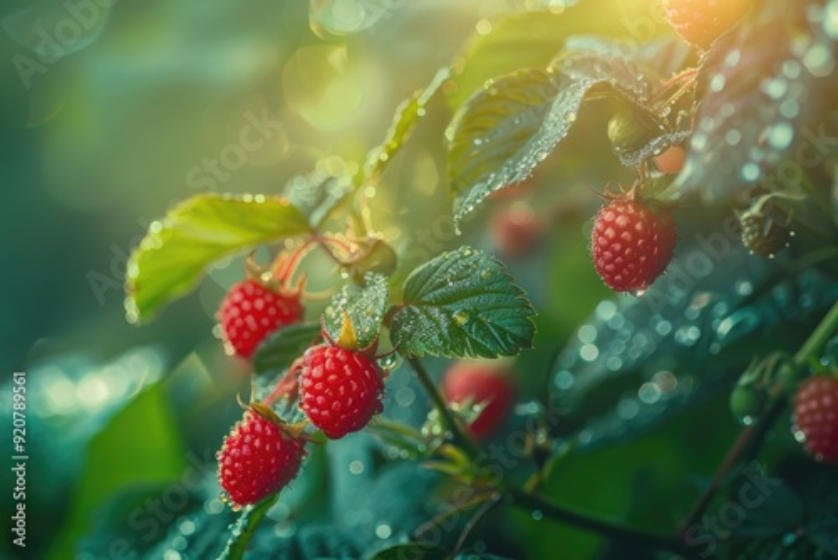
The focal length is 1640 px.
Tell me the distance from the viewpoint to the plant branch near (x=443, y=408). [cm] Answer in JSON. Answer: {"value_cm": 36.3}
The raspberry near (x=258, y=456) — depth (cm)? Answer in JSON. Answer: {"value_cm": 33.7}
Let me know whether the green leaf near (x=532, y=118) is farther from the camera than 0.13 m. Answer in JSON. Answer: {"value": true}
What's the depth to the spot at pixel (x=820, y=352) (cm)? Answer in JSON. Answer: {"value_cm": 38.9}
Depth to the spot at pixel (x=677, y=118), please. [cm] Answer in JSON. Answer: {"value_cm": 31.1}
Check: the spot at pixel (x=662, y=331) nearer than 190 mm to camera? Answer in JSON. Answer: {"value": false}
